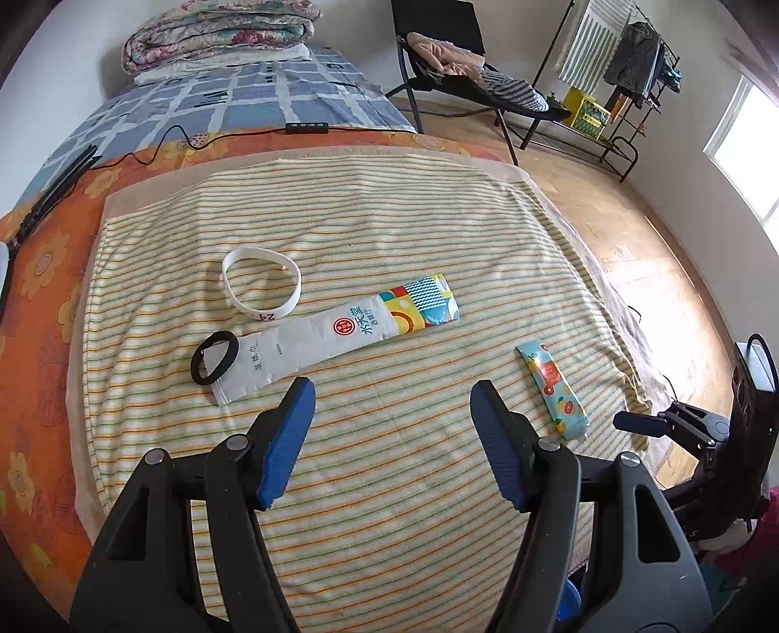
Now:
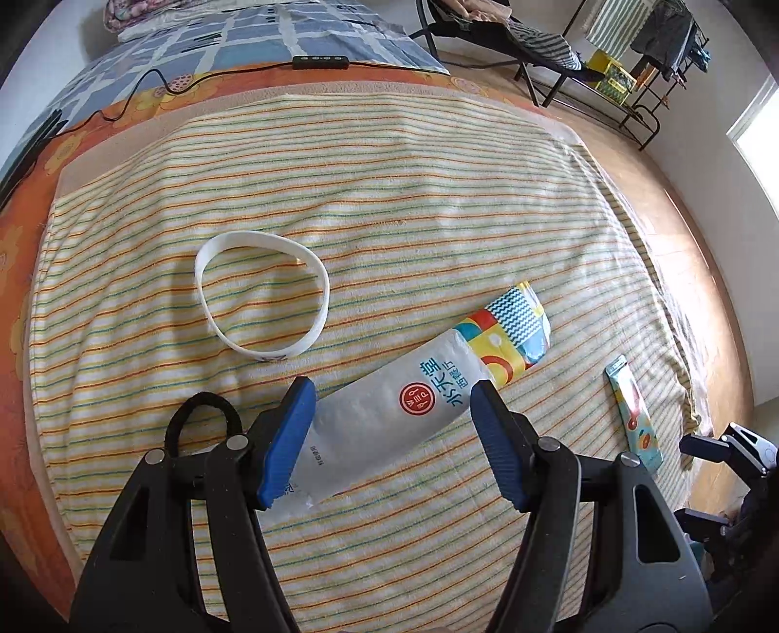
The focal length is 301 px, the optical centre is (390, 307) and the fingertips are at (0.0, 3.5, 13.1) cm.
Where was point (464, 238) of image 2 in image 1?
[395, 255]
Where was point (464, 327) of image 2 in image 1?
[383, 294]
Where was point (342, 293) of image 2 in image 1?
[309, 285]
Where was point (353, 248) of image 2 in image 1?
[318, 260]
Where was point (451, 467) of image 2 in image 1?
[375, 395]
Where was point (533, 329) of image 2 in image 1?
[438, 304]
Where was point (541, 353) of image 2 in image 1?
[442, 320]
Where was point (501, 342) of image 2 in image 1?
[408, 305]
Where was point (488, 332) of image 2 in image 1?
[400, 298]
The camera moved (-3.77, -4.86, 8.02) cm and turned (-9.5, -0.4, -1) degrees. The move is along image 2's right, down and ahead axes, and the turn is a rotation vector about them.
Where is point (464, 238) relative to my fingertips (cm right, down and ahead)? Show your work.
Same point in image 1: (395, 255)
Lens distortion: small
Without the rotation = (395, 255) rotated by (9.5, 0.4, 1) degrees = (399, 202)
Disparity in x = 399 - 464 = -65 px
Pixels from centre = 399 - 390 = 9 px
Depth = (focal length * move right - pixels from centre * move ahead) / disparity = (301 * (-3.77) - 9 * 8.02) / (-65) = (-1134.77 - 72.18) / (-65) = -1206.95 / (-65) = 18.6 cm
Right of the camera ≈ 4.8 cm
Down from the camera ≈ -4.4 cm
From the fingertips = (right, down, depth) - fingertips = (4.8, -4.4, 18.6) - (0.0, 3.5, 13.1) = (4.8, -7.9, 5.5) cm
Would the fingertips close on that exact spot? no
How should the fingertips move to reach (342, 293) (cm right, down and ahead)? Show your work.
Same point in image 1: (309, 285)
Lens distortion: small
Without the rotation = (309, 285) rotated by (9.5, 0.4, 1) degrees = (310, 232)
Disparity in y = 232 - 293 = -61 px
Pixels from centre = 232 - 307 = -75 px
Depth = (focal length * move down - pixels from centre * move ahead) / disparity = (301 * (-4.86) - (-75) * 8.02) / (-61) = (-1462.86 - (-601.5)) / (-61) = -861.36 / (-61) = 14.1 cm
Right of the camera = (x - centre x) * depth / focal length = (342 - 390) * 14.1 / 301 = -2.2 cm
Down from the camera = (y - centre y) * depth / focal length = (293 - 307) * 14.1 / 301 = -0.7 cm
From the fingertips = (right, down, depth) - fingertips = (-2.2, -0.7, 14.1) - (0.0, 3.5, 13.1) = (-2.2, -4.2, 1.0) cm
Would the fingertips close on that exact spot? no
